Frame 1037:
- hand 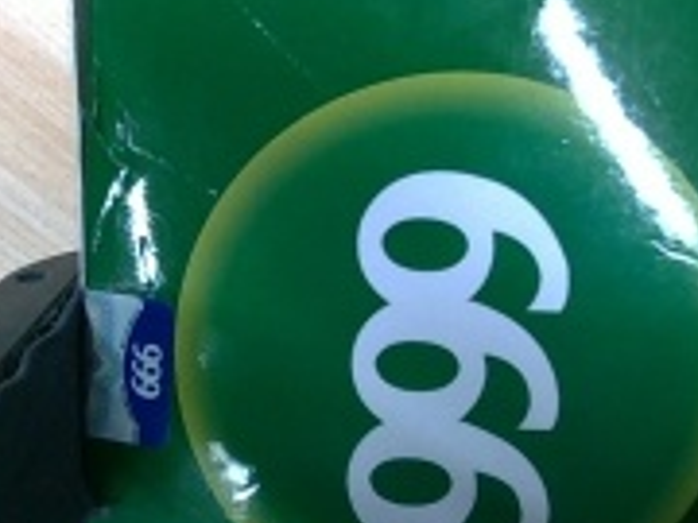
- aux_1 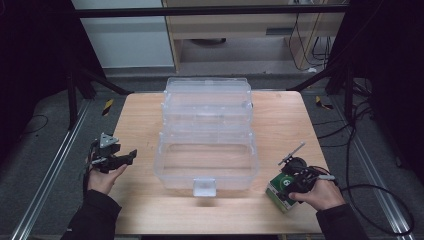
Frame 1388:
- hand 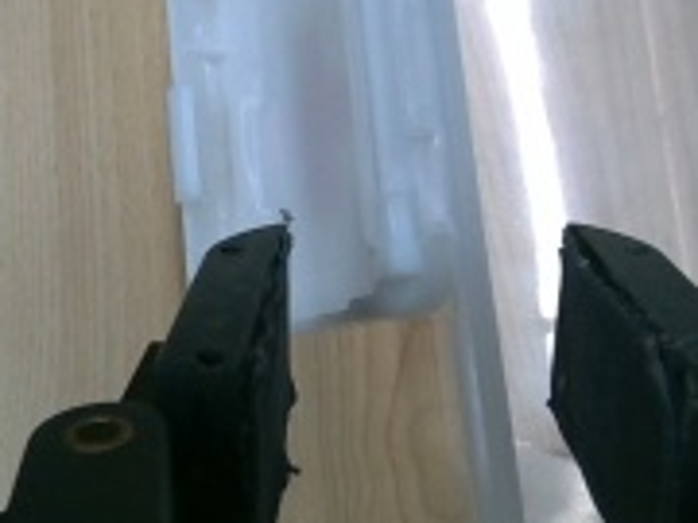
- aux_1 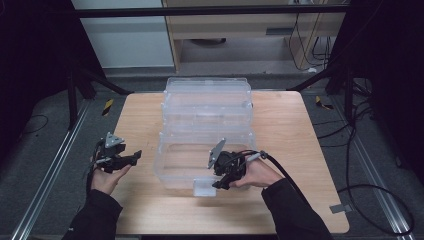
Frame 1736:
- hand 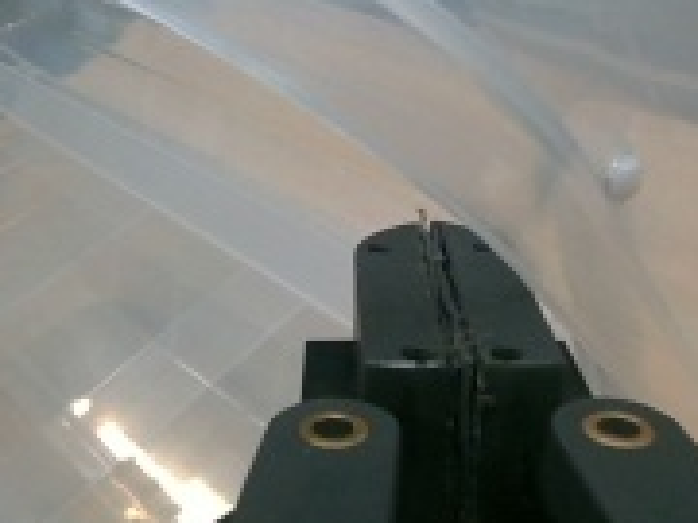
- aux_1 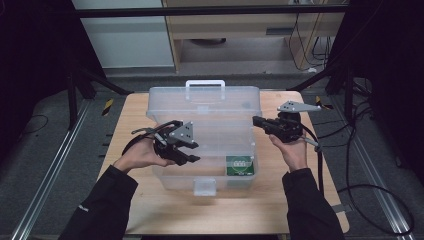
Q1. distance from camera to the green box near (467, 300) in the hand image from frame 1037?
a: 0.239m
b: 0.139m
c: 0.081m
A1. c

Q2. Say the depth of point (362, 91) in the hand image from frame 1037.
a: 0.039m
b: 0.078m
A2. b

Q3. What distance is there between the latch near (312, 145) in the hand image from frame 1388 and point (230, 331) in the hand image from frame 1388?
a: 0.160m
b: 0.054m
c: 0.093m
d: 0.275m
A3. b

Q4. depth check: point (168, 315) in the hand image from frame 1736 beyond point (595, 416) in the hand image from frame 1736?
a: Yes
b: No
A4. a

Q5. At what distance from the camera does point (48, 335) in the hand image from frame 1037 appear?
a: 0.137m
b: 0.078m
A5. b

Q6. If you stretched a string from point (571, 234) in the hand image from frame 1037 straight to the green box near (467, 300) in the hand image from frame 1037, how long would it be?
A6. 0.012m.

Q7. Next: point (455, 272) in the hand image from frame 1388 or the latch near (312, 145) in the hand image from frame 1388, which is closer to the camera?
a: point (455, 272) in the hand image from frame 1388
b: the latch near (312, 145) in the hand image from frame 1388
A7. a

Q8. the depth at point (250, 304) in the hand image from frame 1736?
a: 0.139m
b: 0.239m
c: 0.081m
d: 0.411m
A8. d

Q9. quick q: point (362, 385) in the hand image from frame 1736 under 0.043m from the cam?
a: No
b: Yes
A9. a

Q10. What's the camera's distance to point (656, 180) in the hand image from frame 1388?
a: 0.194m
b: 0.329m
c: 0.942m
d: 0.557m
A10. a

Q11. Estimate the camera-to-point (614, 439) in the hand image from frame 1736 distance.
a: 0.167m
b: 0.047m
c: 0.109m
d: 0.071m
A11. d

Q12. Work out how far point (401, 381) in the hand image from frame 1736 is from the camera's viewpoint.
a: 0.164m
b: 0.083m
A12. b

